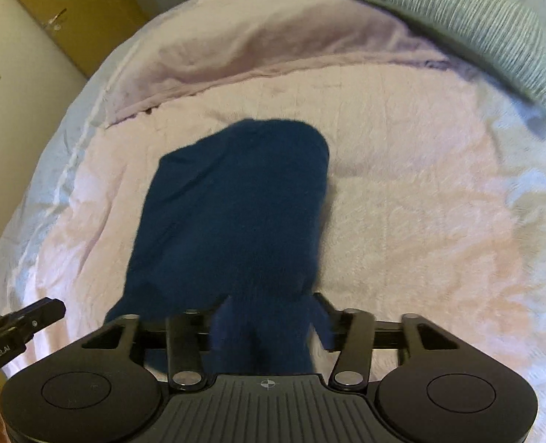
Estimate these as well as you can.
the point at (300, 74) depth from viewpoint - 43.8cm
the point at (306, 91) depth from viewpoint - 41.4cm
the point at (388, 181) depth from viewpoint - 30.5cm
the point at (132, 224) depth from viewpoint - 40.9cm
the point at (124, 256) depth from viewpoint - 37.4cm
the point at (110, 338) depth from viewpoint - 7.0cm
